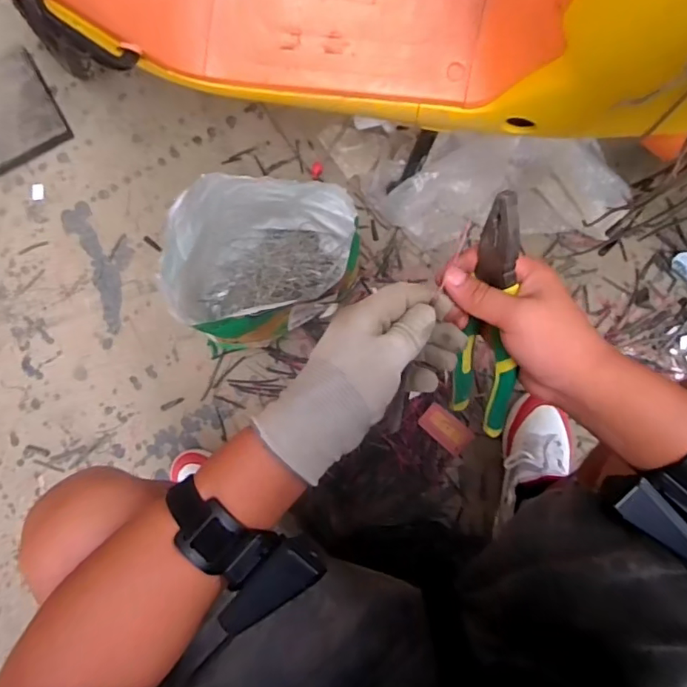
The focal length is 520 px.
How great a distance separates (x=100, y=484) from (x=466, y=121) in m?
0.588

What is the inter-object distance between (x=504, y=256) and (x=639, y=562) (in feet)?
0.915

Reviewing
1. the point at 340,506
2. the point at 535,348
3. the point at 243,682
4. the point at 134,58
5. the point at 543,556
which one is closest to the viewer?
the point at 535,348

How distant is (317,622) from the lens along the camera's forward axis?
0.457 meters

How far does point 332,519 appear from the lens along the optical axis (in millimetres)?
849

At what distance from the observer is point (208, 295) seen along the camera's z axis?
86.5 cm

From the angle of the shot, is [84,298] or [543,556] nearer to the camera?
[543,556]

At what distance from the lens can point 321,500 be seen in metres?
0.842

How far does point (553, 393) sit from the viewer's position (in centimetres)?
37.0

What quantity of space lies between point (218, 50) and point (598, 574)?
72.1 cm

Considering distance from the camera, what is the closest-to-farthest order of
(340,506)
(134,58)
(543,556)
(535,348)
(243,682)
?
(535,348), (243,682), (543,556), (134,58), (340,506)

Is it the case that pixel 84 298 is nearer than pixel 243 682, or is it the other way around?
pixel 243 682

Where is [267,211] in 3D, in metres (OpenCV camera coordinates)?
(-0.118, -0.205, 0.803)

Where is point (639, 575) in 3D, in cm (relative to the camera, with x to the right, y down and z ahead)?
(24.1, 18.9, 42.1)

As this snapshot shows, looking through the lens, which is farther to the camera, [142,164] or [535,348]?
[142,164]

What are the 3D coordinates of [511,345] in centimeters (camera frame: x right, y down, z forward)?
(11.5, 0.1, 35.3)

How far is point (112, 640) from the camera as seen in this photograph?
1.012 feet

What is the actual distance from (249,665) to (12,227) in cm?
84.9

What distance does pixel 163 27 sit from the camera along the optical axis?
61.4 centimetres

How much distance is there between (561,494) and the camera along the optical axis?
1.735ft

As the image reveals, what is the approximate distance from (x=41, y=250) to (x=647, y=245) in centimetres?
104.4

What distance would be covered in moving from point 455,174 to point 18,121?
0.761 m

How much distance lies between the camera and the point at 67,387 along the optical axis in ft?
2.900
